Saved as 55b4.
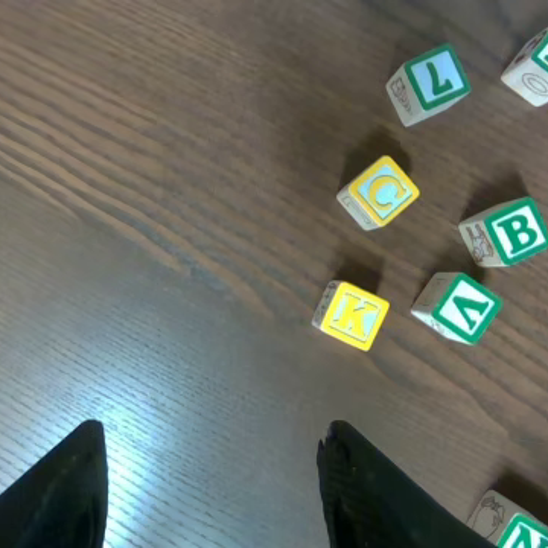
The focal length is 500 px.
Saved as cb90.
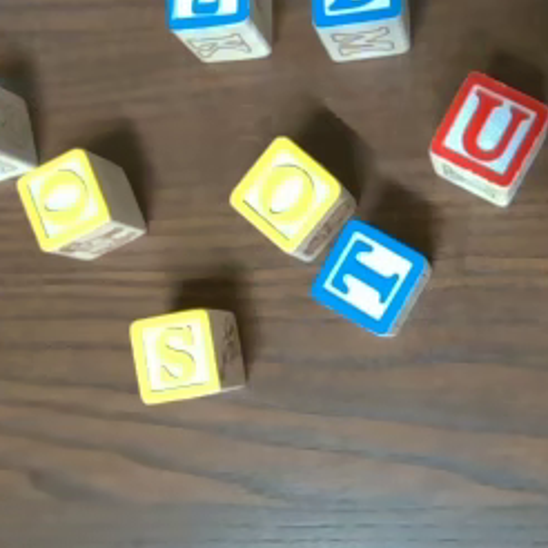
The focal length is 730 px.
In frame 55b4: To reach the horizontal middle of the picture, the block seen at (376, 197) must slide left.
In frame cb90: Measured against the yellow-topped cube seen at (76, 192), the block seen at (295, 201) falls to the right in the image.
